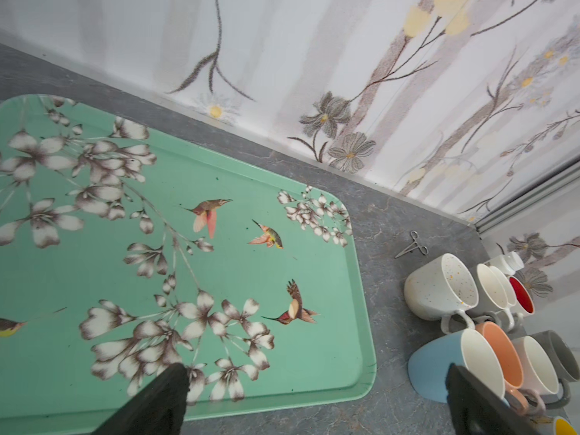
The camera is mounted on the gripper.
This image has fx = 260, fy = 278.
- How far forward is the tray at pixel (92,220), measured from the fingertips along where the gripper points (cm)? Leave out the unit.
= 18.0
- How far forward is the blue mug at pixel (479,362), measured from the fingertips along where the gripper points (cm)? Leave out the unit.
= 18.3
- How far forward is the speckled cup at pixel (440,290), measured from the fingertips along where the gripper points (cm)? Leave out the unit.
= 26.3
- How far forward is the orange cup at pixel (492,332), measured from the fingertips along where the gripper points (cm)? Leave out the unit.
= 24.0
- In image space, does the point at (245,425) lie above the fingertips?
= No.
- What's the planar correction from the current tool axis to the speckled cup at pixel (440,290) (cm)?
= right 19.7, down 18.0
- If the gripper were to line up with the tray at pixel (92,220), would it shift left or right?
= left
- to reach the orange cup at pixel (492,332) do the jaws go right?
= Yes.
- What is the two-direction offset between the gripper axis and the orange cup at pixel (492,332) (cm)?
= right 28.6, down 24.4
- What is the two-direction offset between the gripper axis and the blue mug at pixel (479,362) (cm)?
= right 22.9, down 23.7
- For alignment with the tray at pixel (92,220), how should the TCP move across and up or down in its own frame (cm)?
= left 23.1, down 2.3
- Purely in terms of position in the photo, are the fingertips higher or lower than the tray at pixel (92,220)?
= Lower.
